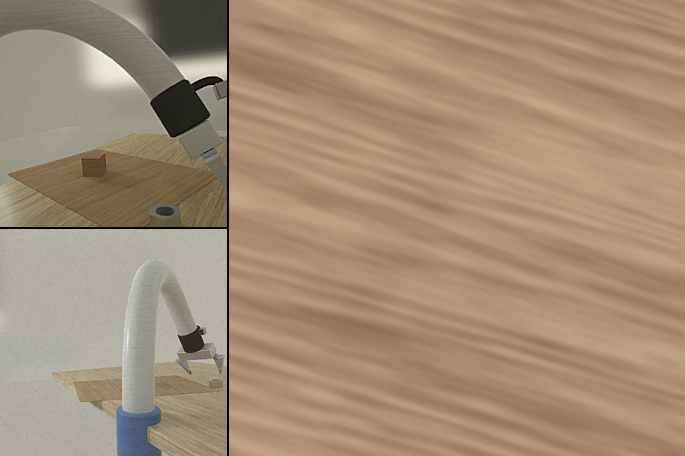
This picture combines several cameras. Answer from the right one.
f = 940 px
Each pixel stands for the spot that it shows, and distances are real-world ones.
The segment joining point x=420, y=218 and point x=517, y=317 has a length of 0.024m.
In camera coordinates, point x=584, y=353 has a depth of 0.156m.
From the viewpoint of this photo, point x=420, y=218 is 0.164m away.
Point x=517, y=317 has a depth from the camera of 0.158m.
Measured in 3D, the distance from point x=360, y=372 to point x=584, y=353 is 0.036m.
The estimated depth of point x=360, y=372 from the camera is 0.157m.
